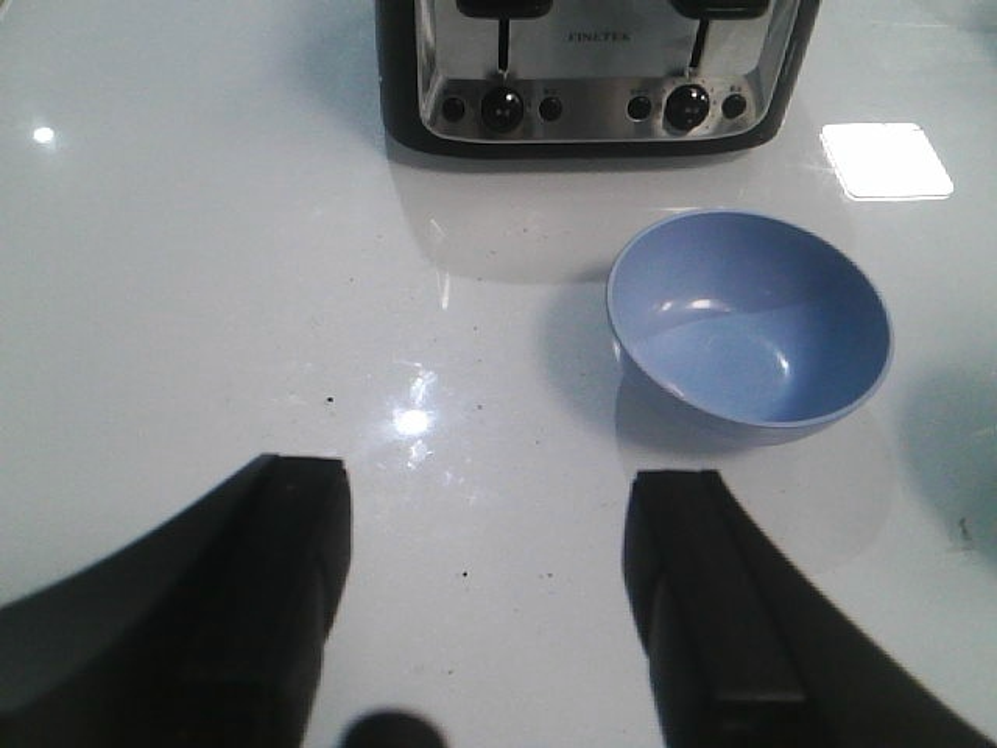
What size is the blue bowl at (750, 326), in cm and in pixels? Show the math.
Physical size ≈ 13.2 cm
Edges: (613, 266), (878, 384)
Size in the image = sqrt((878 - 613)^2 + (384 - 266)^2) = 290 px
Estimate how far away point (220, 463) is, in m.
0.375
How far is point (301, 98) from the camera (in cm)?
55.4
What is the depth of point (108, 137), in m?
0.522
